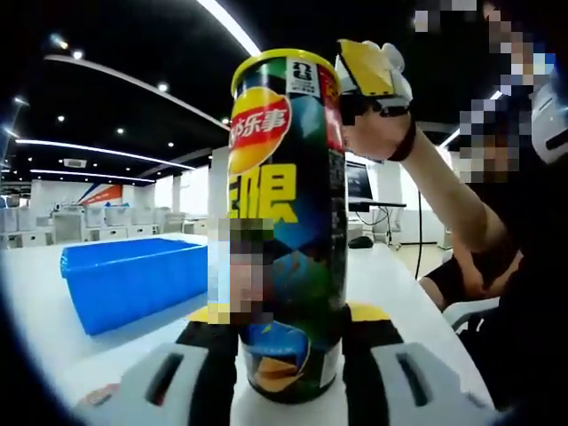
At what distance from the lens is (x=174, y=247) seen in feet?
0.992

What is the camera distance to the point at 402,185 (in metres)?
3.791

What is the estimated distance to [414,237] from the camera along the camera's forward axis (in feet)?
11.880

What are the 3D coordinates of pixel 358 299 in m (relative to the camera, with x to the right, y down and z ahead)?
(0.094, 0.115, 0.230)

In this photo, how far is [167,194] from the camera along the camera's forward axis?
199.67 inches

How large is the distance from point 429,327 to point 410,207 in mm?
4449

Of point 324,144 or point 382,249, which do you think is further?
point 382,249

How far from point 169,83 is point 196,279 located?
3200mm

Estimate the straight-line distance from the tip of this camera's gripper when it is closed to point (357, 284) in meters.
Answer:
0.206

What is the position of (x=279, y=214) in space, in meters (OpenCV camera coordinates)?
(-0.004, -0.001, 0.067)

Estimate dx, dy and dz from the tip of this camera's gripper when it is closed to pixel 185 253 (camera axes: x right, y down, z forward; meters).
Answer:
(-0.140, -0.001, 0.098)

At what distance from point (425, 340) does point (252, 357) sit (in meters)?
0.161

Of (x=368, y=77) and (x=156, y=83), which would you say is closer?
(x=368, y=77)

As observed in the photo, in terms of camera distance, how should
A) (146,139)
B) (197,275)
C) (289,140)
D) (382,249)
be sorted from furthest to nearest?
(146,139) > (382,249) > (197,275) > (289,140)

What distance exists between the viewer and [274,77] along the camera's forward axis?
0.066m

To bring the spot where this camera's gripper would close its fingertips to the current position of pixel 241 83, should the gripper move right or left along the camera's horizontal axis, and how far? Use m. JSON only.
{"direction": "left", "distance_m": 0.021}

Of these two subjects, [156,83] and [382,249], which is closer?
[382,249]

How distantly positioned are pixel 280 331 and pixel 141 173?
23.451 feet

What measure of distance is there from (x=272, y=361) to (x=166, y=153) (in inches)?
231.32

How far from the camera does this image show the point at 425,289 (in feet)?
1.768

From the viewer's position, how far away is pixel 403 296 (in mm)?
214

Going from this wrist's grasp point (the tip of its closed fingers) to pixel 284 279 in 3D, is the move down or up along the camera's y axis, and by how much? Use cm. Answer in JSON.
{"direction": "up", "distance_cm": 2.8}

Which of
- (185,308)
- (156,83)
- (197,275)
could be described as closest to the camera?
(185,308)

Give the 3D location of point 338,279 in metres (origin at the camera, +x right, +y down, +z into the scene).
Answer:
(0.020, 0.026, 0.072)

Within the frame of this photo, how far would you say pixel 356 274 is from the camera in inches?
13.21

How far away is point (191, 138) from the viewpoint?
12.736 ft

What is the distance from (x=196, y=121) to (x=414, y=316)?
13.947ft
